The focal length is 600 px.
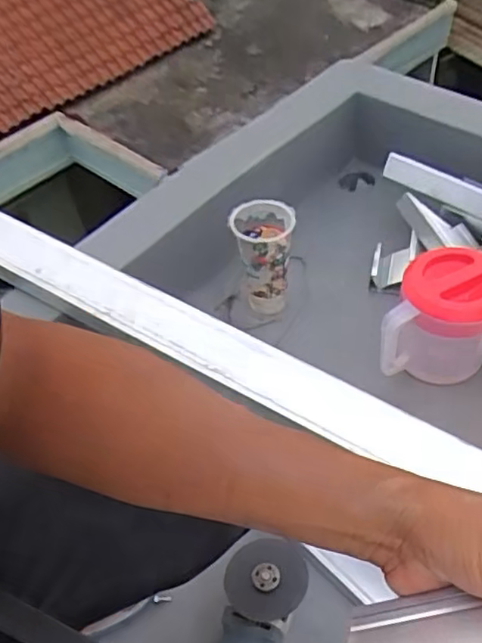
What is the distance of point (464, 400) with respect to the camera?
2.846 feet

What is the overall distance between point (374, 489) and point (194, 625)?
18.58 inches

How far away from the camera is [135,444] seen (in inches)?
12.91

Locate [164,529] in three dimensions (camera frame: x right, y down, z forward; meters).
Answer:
(-0.055, 0.150, 0.411)

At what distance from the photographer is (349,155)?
1.23 m

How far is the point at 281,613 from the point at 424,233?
708 mm

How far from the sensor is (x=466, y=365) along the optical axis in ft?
2.73

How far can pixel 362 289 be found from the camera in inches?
39.34

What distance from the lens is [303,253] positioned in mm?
1062

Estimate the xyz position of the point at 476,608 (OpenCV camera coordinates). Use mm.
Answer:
(119, 144, 267)

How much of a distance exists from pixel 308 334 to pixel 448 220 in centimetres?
31.0

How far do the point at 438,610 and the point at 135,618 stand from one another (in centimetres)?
49.5

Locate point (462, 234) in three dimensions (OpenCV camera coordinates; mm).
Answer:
(376, -138, 1023)

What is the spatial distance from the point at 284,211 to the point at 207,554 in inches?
23.34

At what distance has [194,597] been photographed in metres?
0.67

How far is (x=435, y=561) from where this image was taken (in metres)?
0.27

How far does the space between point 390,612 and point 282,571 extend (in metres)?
0.32

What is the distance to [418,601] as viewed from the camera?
0.29 meters
